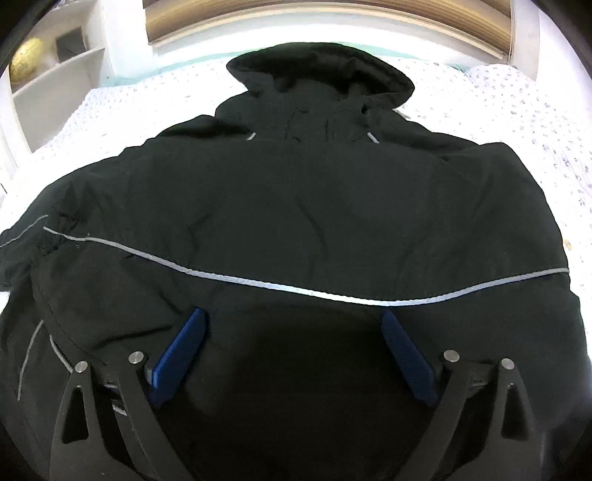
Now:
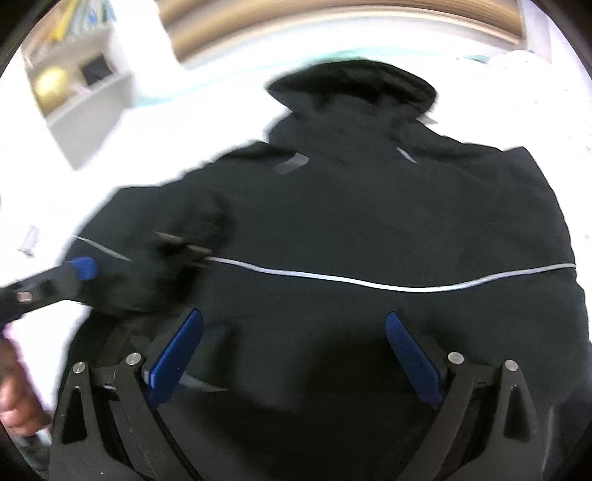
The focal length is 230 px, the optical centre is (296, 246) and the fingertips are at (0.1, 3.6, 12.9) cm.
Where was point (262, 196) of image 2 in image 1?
[205, 174]
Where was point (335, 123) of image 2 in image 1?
[299, 104]
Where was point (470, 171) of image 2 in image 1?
[448, 163]
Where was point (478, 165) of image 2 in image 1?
[458, 158]
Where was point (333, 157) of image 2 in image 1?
[293, 137]
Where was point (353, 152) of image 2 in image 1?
[316, 134]
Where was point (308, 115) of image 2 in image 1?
[269, 95]
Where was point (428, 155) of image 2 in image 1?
[401, 143]
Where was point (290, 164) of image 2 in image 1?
[243, 143]
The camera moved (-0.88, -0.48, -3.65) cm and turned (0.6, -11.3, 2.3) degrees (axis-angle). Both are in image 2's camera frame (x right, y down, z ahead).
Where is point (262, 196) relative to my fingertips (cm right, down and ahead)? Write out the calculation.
Match in image 1: (205, 174)
Lens distortion: too large to triangulate
Depth: about 22.3 cm
Right of the camera: about -3.4 cm
Down from the camera: about -5.0 cm
Offset = (right, down, depth) - fingertips = (-3.4, -5.0, 22.3) - (0.1, 3.6, 12.9) = (-3.5, -8.6, 9.4) cm
Would closing now pinch that exact spot? no
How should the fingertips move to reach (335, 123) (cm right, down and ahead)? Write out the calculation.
Match in image 1: (299, 104)
Lens distortion: too large to triangulate
Depth: about 26.8 cm
Right of the camera: about 5.2 cm
Down from the camera: about -16.2 cm
Offset = (right, down, depth) - fingertips = (5.2, -16.2, 26.8) - (0.1, 3.6, 12.9) = (5.1, -19.8, 13.9) cm
Would closing now pinch that exact spot? no
